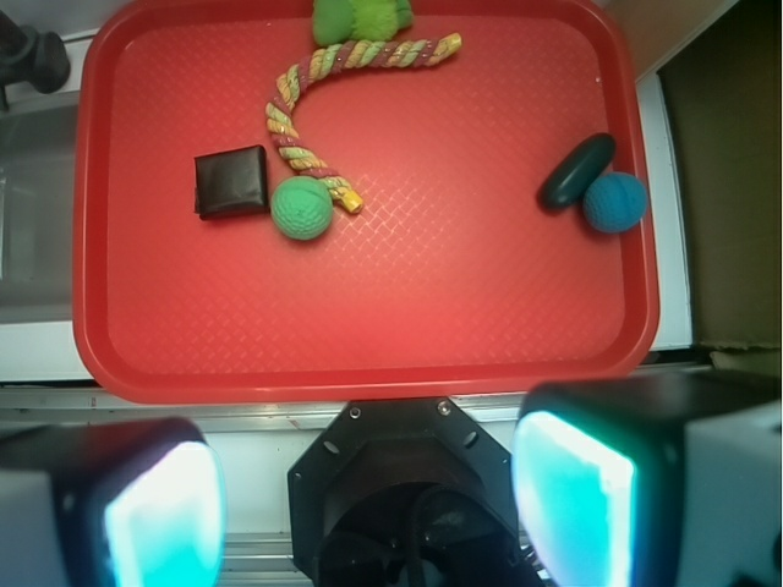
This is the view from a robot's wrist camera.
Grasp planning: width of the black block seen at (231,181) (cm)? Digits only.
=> 4.8
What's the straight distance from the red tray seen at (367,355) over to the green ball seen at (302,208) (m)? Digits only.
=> 0.109
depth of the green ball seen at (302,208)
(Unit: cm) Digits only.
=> 25.4
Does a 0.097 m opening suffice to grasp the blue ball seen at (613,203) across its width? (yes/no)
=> Yes
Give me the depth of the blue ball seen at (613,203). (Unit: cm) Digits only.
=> 26.6
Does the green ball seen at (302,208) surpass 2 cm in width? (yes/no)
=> Yes
